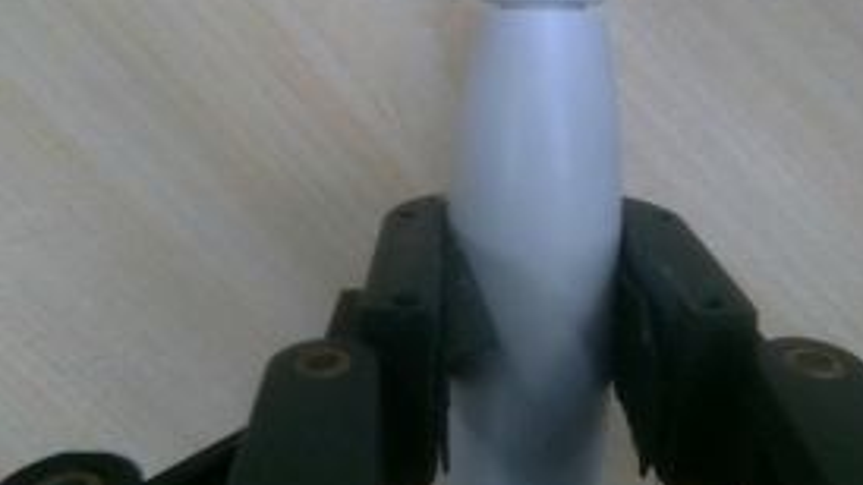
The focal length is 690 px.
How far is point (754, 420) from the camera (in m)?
0.069
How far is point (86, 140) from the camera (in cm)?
13.1
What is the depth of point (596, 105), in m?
0.084
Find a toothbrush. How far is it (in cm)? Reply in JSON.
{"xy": [533, 190], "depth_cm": 8.4}
